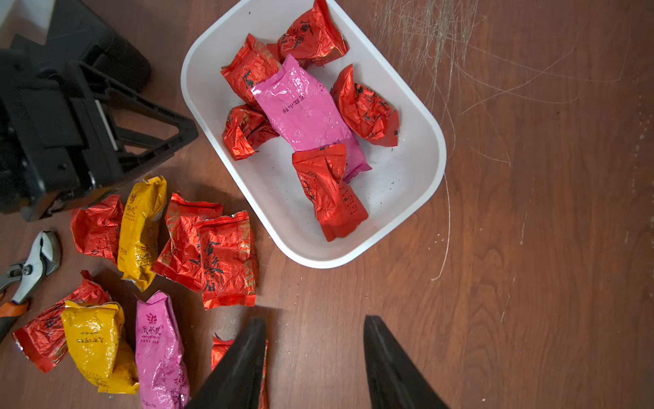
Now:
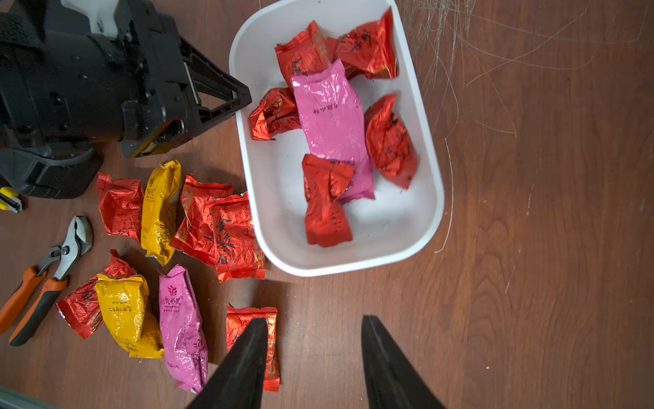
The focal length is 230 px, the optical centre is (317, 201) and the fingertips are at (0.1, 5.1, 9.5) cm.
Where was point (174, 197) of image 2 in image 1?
[158, 215]
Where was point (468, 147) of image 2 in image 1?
[464, 175]
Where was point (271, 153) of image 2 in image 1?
[257, 171]
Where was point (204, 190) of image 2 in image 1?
[192, 209]
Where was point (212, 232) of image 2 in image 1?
[199, 255]
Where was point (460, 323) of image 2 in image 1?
[456, 353]
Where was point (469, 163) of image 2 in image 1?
[465, 190]
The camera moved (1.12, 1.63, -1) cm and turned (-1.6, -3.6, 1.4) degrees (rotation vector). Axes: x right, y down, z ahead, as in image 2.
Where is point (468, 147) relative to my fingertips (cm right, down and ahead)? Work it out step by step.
Match in image 1: (464, 175)
Lens distortion: small
Corrected for the turn = (464, 175) rotated by (1.6, 3.6, -1.4) degrees = (485, 163)
Parallax in x = 485 - 468 = 17 px
Pixels from centre = 485 - 317 = 168 px
Depth = (focal length * move right - pixels from centre * move ahead) / parallax = (230 * 1.12 - 168 * (-1)) / 17 = (257.6 - (-168)) / 17 = 425.6 / 17 = 25.0 cm
Right of the camera ~ 16.5 cm
Down from the camera ~ -5.5 cm
Offset = (right, down, depth) - fingertips = (16.5, -5.5, 25.0) - (0.1, 5.1, 9.5) = (16.4, -10.6, 15.5) cm
Between the fingers? no
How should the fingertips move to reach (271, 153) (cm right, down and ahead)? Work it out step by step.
Match in image 1: (257, 171)
Lens distortion: small, but non-square pixels can throw off triangulation
Estimated depth ~ 26.9 cm
Right of the camera ~ -5.3 cm
Down from the camera ~ -5.3 cm
Offset = (right, down, depth) - fingertips = (-5.3, -5.3, 26.9) - (0.1, 5.1, 9.5) = (-5.4, -10.4, 17.4) cm
Between the fingers? no
